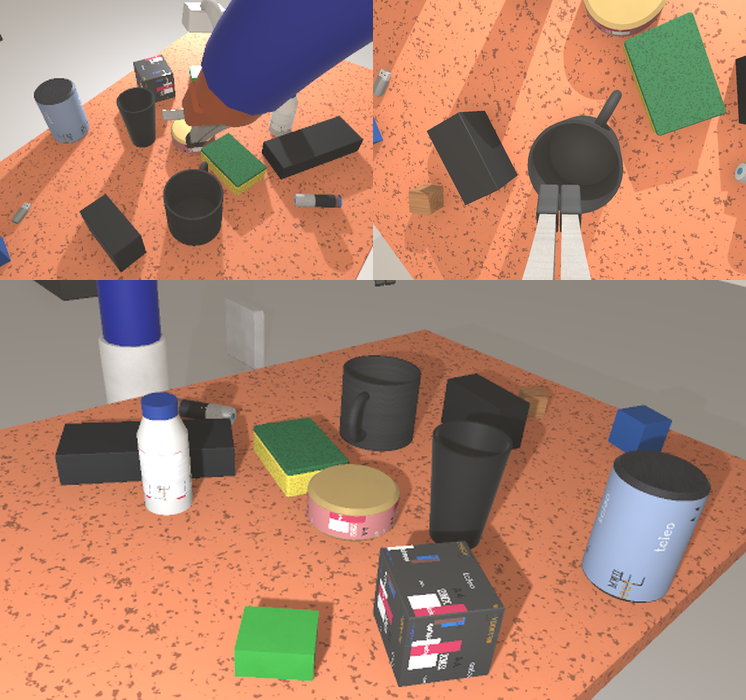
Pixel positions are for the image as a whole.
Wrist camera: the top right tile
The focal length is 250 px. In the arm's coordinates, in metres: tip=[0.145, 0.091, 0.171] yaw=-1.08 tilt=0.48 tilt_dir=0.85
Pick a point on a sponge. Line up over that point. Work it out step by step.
Sponge: at (674, 75)
Where the gripper would land: (588, 143)
Offset right in the image ≈ 0.083 m
Offset up in the image ≈ 0.075 m
Image right, in the arm's axes = (cos(yaw), sin(yaw)) = (cos(-1.08), sin(-1.08)) = (0.471, -0.882)
Image up, in the arm's axes = (-sin(yaw), cos(yaw)) = (0.882, 0.471)
Move = offset right × image right + offset up × image up = 0.083 × (0.471, -0.882) + 0.075 × (0.882, 0.471) = (0.105, -0.038) m
Target = tip + move = (0.145, 0.091) + (0.105, -0.038) = (0.250, 0.053) m
Length of the move = √(0.105² + (-0.038)²) = 0.112 m
Lined up already (within 0.02 m)? 0.112 ≥ 0.02, so no
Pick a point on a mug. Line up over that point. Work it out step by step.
Mug: at (580, 157)
Where the gripper would land: (588, 143)
Offset right in the image ≈ -0.009 m
Offset up in the image ≈ -0.018 m
Image right, in the arm's axes = (cos(yaw), sin(yaw)) = (cos(-1.08), sin(-1.08)) = (0.471, -0.882)
Image up, in the arm's axes = (-sin(yaw), cos(yaw)) = (0.882, 0.471)
Move = offset right × image right + offset up × image up = -0.009 × (0.471, -0.882) + (-0.018) × (0.882, 0.471) = (-0.020, -0.001) m
Target = tip + move = (0.145, 0.091) + (-0.020, -0.001) = (0.125, 0.090) m
Length of the move = √((-0.020)² + (-0.001)²) = 0.02002 m
Lined up already (within 0.02 m)? 0.02002 ≥ 0.02, so no
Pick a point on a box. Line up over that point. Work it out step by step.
Box: at (472, 154)
Where the gripper would land: (588, 143)
Offset right in the image ≈ -0.119 m
Offset up in the image ≈ -0.008 m
Image right, in the arm's axes = (cos(yaw), sin(yaw)) = (cos(-1.08), sin(-1.08)) = (0.471, -0.882)
Image up, in the arm's axes = (-sin(yaw), cos(yaw)) = (0.882, 0.471)
Move = offset right × image right + offset up × image up = -0.119 × (0.471, -0.882) + (-0.008) × (0.882, 0.471) = (-0.063, 0.101) m
Target = tip + move = (0.145, 0.091) + (-0.063, 0.101) = (0.082, 0.192) m
Length of the move = √((-0.063)² + 0.101²) = 0.119 m
Lined up already (within 0.02 m)? 0.119 ≥ 0.02, so no
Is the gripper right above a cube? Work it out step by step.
Cube: at (425, 199)
Where the gripper would land: (588, 143)
Offset right in the image ≈ -0.205 m
Offset up in the image ≈ -0.076 m
Image right, in the arm's axes = (cos(yaw), sin(yaw)) = (cos(-1.08), sin(-1.08)) = (0.471, -0.882)
Image up, in the arm's axes = (-sin(yaw), cos(yaw)) = (0.882, 0.471)
Move = offset right × image right + offset up × image up = -0.205 × (0.471, -0.882) + (-0.076) × (0.882, 0.471) = (-0.164, 0.145) m
Target = tip + move = (0.145, 0.091) + (-0.164, 0.145) = (-0.019, 0.236) m
Length of the move = √((-0.164)² + 0.145²) = 0.219 m
Lined up (within 0.02 m)? 0.219 ≥ 0.02, so no
